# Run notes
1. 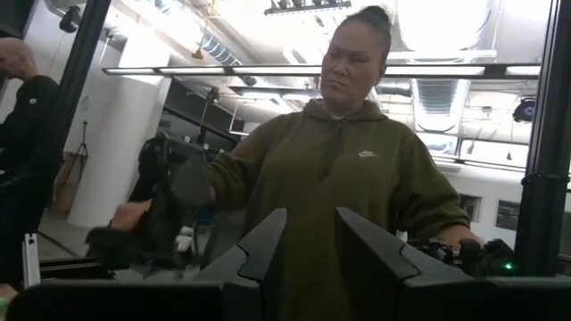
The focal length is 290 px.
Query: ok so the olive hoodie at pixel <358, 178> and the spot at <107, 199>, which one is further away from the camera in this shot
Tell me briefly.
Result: That's the spot at <107, 199>.
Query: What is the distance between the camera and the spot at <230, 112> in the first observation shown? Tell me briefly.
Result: I'd estimate 5.33 m.
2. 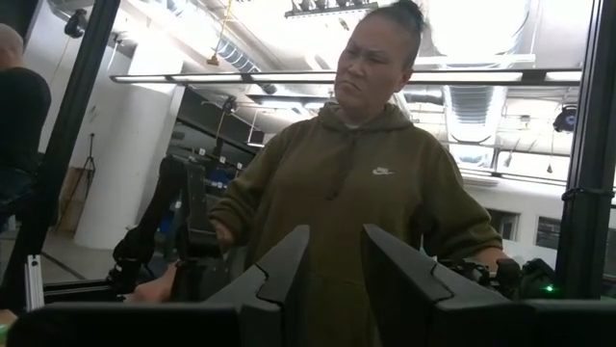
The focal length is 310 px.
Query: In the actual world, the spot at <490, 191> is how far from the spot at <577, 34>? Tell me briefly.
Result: The distance is about 2.73 m.
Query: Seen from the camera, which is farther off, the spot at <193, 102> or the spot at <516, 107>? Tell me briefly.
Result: The spot at <193, 102> is further away.
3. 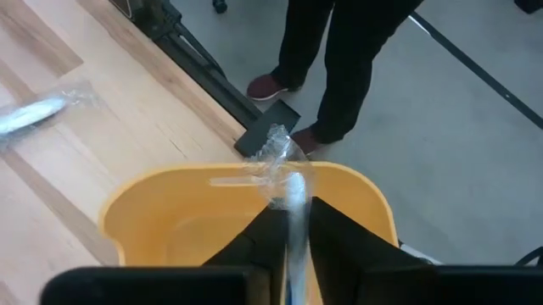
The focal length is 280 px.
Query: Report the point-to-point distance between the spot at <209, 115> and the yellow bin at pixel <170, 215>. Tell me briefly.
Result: Looks like 0.09 m.
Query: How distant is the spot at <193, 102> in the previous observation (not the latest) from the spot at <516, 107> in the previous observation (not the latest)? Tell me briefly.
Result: Close to 4.58 m.
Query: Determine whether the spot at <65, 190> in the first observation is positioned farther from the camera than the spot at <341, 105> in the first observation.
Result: Yes
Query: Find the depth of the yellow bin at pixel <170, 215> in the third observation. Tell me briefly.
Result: Somewhere near 0.19 m.
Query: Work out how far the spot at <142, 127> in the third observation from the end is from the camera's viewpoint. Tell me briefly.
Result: Roughly 4.26 m from the viewpoint.
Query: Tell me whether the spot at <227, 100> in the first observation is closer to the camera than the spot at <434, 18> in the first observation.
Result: No
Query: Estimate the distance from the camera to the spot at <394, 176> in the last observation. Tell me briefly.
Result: Roughly 1.08 m.
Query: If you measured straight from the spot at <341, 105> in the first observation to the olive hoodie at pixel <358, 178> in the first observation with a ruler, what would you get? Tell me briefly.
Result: Roughly 0.19 m.
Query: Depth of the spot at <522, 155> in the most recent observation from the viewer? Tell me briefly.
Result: 1.26 m from the camera.
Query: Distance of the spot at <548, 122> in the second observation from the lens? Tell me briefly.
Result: Looks like 3.51 m.
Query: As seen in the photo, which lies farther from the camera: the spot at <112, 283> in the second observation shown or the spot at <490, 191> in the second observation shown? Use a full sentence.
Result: The spot at <490, 191> in the second observation shown sits farther back.
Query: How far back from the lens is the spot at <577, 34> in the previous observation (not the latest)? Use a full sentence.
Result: The spot at <577, 34> in the previous observation (not the latest) sits about 2.15 m away.
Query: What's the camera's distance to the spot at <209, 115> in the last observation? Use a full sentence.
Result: The spot at <209, 115> in the last observation sits about 0.23 m away.
